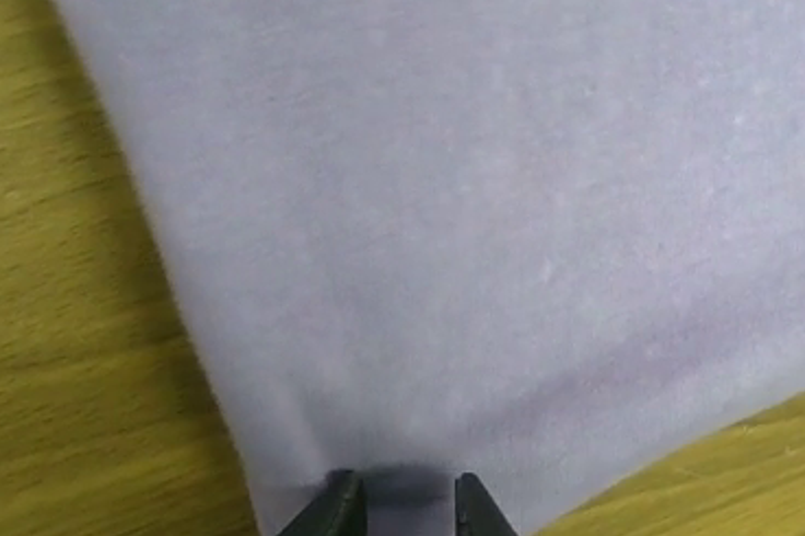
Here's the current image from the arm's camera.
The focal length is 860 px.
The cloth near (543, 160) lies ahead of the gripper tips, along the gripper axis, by 3.4 cm.
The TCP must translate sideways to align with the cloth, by 2.3 cm right.
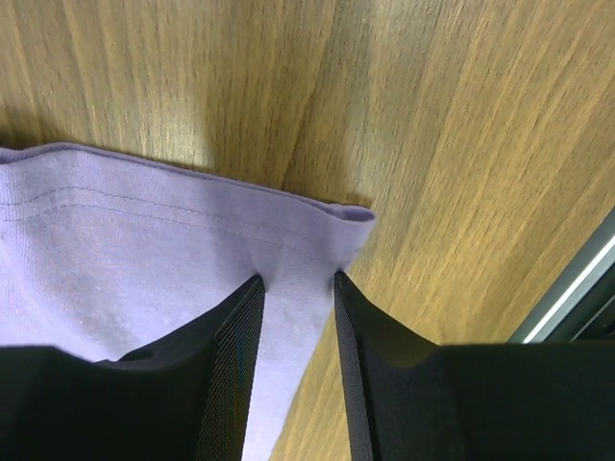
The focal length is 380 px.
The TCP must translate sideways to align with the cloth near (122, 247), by 6.1 cm left.
